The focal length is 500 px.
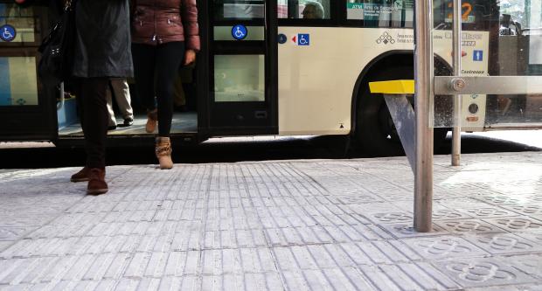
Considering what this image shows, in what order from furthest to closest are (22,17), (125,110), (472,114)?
1. (125,110)
2. (22,17)
3. (472,114)

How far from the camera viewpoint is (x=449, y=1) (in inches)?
92.6

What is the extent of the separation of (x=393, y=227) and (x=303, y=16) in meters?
3.33

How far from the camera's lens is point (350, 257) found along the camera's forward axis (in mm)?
2010

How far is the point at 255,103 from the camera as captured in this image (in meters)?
5.26

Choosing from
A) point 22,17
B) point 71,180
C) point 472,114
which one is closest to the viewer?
point 472,114

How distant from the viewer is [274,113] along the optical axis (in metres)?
5.27

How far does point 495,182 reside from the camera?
3.46 m

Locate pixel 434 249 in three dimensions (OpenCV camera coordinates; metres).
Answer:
(0.68, 0.43, 2.07)

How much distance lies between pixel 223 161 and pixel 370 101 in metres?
1.82

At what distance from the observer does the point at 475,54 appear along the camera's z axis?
2.72 meters

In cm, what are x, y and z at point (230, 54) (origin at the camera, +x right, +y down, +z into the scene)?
(-42, -95, 518)

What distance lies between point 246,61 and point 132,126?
67.2 inches

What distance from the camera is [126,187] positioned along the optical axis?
3516 mm

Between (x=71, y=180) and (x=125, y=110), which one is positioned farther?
(x=125, y=110)

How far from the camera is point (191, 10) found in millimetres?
4301

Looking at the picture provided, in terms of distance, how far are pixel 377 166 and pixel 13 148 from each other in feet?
17.3

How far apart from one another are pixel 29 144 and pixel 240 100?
12.9ft

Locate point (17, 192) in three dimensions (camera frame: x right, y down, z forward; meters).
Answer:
(-1.71, 0.32, 3.36)

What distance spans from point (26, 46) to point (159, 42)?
6.10 ft

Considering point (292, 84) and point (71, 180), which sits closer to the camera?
point (71, 180)

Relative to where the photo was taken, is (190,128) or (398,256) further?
(190,128)

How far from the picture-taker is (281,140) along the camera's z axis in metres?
7.66
